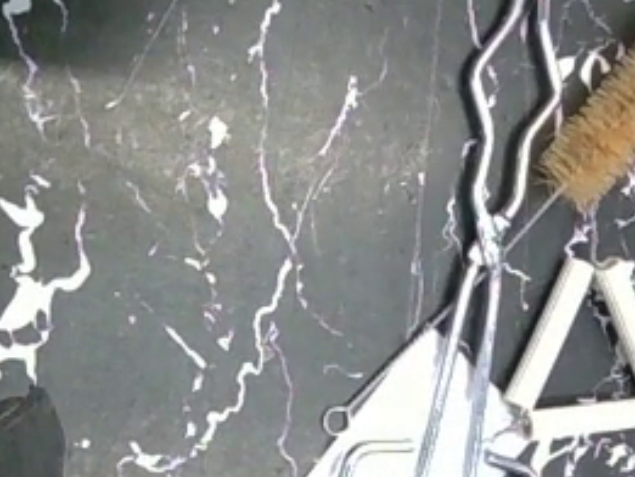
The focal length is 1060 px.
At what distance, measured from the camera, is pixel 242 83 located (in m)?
0.329

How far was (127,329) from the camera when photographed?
319mm

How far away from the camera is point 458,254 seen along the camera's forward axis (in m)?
0.354

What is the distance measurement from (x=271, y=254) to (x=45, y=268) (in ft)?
0.225

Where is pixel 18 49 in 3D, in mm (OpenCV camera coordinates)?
(-84, -53, 307)

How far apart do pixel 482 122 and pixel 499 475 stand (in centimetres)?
12.2

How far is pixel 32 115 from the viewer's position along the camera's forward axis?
30.9cm

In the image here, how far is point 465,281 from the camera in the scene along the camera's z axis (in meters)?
0.347

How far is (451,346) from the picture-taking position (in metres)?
0.345

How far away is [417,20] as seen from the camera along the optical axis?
34.7 centimetres

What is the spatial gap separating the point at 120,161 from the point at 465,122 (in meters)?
0.115

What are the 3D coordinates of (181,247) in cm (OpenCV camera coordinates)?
(-4.1, 0.3, 32.4)

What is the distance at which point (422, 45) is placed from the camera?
347mm

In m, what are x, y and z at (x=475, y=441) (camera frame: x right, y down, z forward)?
(0.054, 0.069, 0.351)

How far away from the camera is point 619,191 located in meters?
0.374
